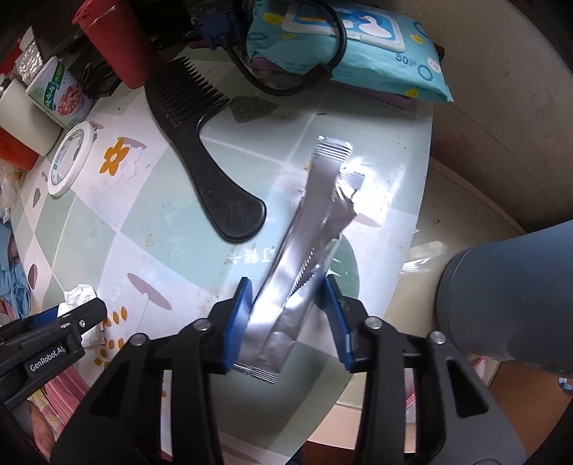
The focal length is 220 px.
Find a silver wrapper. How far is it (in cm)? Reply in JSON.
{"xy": [299, 267], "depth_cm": 11.4}
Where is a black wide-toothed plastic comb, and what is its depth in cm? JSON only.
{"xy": [182, 101], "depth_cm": 16.1}
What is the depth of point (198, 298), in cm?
12.7
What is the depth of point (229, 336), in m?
0.07
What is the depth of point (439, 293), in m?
0.24
